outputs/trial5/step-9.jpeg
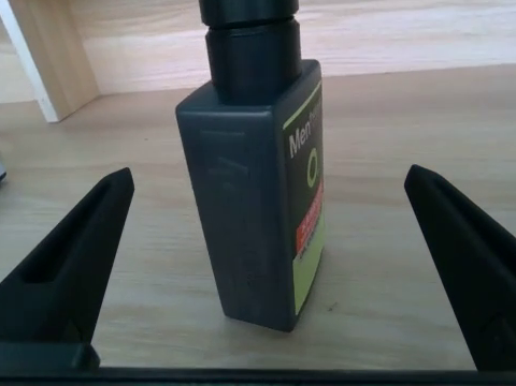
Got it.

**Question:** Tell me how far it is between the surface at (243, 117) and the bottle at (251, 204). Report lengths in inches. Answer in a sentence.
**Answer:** They're about 1.2 inches apart.

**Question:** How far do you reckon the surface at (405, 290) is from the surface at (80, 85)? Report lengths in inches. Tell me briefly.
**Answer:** Around 19.4 inches, point to point.

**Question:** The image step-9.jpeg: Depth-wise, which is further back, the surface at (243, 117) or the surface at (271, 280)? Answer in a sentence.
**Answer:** The surface at (271, 280) lies farther out.

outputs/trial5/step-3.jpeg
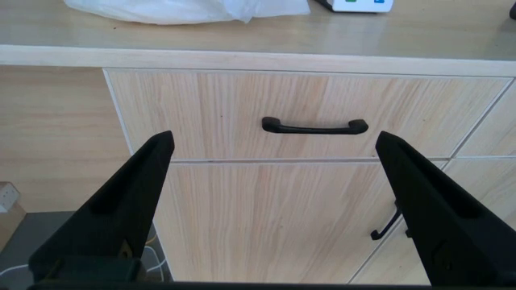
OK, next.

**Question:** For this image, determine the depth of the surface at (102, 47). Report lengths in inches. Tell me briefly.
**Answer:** Looks like 8.9 inches.

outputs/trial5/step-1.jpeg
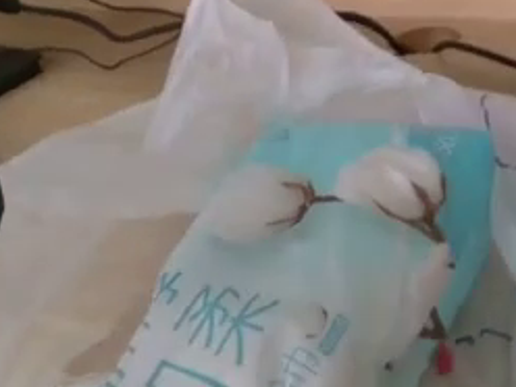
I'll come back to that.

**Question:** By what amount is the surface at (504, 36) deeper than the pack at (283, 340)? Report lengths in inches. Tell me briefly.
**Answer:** About 11.6 inches further away.

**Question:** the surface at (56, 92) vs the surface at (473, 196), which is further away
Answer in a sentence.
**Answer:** The more distant is the surface at (56, 92).

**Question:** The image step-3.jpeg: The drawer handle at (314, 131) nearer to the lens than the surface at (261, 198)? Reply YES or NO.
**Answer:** YES

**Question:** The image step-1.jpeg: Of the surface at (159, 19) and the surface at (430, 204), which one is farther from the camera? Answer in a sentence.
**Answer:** I'd go with the surface at (159, 19).

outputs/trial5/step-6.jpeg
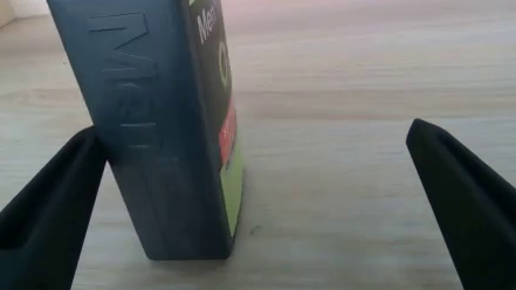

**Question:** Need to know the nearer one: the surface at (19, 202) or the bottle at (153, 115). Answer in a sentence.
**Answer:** The surface at (19, 202) is closer.

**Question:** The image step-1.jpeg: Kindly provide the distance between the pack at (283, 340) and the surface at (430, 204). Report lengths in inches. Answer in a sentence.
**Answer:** The distance is about 3.3 inches.

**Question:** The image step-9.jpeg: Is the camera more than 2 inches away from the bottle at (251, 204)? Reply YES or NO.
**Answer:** YES

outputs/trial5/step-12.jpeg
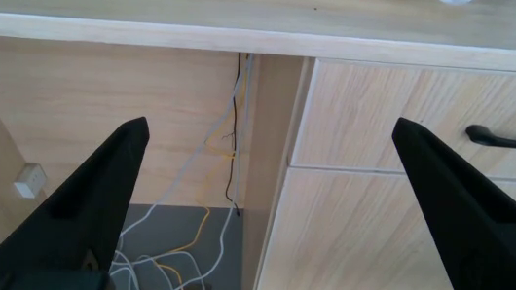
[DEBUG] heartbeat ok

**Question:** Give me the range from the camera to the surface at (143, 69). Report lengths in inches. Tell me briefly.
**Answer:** Approximately 31.0 inches.

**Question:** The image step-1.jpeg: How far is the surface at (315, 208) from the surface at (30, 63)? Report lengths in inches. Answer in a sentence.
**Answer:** It's about 18.2 inches.

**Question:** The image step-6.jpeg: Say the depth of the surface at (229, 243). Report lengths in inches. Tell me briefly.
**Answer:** Depth: 5.6 inches.

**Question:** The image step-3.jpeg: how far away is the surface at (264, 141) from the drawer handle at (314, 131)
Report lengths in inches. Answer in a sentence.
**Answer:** That's roughly 2.4 inches.

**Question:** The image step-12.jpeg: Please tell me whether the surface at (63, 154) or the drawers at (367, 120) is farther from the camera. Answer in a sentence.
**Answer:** The surface at (63, 154) lies farther out.

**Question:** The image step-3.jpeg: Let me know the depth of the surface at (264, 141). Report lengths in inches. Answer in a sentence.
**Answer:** I'd say 12.3 inches.

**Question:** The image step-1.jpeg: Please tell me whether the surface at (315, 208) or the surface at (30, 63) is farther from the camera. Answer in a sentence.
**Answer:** It would be the surface at (30, 63).

